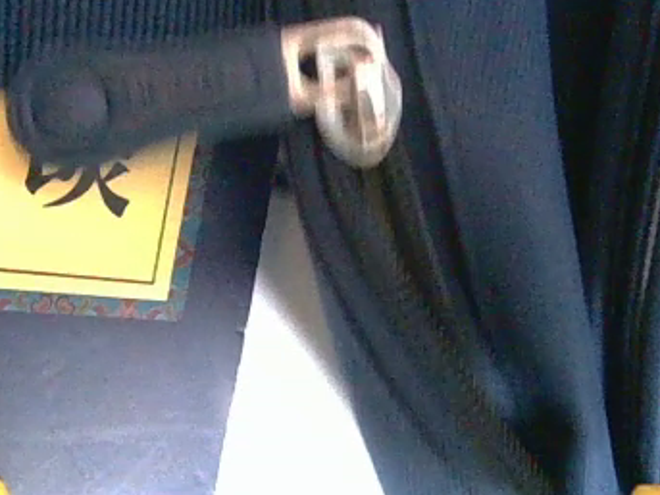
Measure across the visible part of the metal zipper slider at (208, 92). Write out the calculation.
True span ≈ 4.4 cm
Endpoints: (10, 92), (399, 92)
Apparent span = 399 − 10 = 389 px
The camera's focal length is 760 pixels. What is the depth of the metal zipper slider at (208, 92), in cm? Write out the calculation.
Depth = focal length × true span / apparent span = 760 × 4.4 / 389 = 8.6 cm
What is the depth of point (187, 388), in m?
0.109
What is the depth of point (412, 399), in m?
0.099
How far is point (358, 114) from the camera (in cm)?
8.7
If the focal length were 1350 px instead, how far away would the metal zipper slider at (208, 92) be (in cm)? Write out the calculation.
Depth = focal length × true span / apparent span = 1350 × 4.4 / 389 = 15.3 cm
